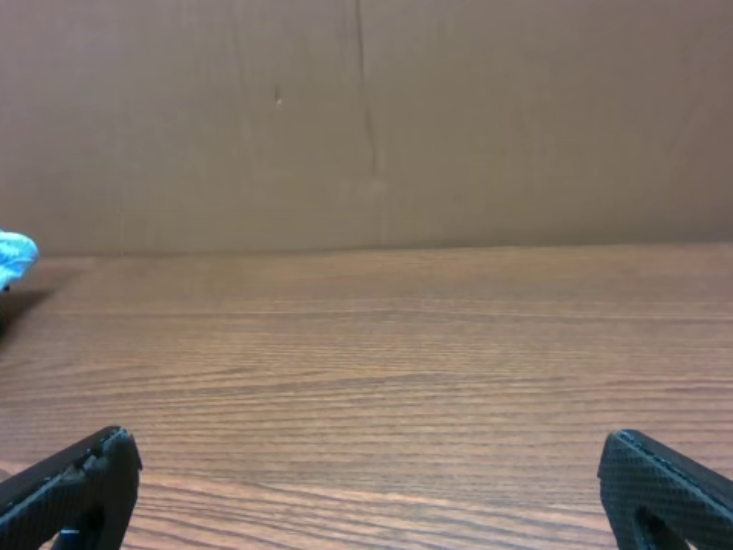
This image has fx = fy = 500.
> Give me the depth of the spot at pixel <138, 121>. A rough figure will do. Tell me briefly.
Close to 61 cm.
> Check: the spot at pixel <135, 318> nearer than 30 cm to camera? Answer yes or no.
no
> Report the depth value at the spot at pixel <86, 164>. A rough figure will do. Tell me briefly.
Maybe 66 cm.
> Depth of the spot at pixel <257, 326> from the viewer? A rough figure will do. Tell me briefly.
50 cm.
